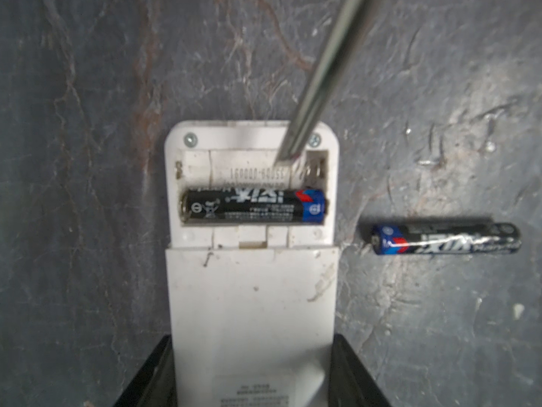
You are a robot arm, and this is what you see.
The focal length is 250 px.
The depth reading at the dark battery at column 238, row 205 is 3.0 inches.
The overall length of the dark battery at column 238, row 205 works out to 1.8 inches.
